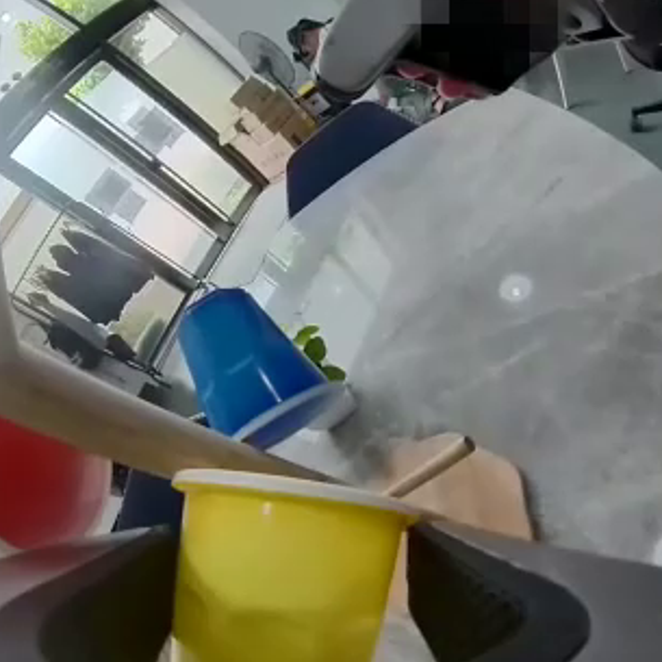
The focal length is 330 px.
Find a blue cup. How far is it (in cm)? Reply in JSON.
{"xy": [259, 393], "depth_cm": 13.3}
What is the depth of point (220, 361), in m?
0.143
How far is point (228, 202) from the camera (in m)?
3.526
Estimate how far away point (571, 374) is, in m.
0.233
